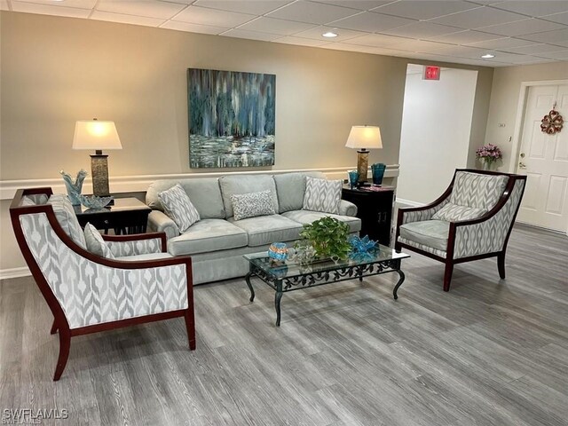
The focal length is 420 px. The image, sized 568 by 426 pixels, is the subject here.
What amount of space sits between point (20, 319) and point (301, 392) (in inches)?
84.4

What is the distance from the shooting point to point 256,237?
383cm

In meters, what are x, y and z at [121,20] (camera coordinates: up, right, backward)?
(1.75, -1.49, -3.83)

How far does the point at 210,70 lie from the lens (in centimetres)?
439

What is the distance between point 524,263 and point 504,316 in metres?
1.65

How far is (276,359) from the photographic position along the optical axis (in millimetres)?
2594

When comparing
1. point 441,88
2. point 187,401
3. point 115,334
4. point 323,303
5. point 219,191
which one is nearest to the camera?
point 187,401

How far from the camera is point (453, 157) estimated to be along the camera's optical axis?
23.1 feet

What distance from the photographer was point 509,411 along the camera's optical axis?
7.12 ft

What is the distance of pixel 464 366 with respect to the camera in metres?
2.57

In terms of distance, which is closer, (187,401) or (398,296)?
(187,401)

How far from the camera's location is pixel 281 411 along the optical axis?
6.97 ft

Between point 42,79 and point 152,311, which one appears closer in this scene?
point 152,311

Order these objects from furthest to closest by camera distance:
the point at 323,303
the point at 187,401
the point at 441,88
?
the point at 441,88
the point at 323,303
the point at 187,401

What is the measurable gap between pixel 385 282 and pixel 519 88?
437 cm

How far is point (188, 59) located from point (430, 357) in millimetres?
3536

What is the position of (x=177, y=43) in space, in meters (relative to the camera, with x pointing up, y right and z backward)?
(1.70, -1.07, -4.22)

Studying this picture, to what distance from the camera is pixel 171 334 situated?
2.88 m

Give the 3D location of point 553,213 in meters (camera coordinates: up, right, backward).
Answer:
(-0.01, 3.95, -6.16)

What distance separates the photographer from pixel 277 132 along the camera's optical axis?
4.96 metres

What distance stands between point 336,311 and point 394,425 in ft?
4.18

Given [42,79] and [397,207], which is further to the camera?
[397,207]

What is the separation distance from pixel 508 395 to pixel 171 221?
2.74m
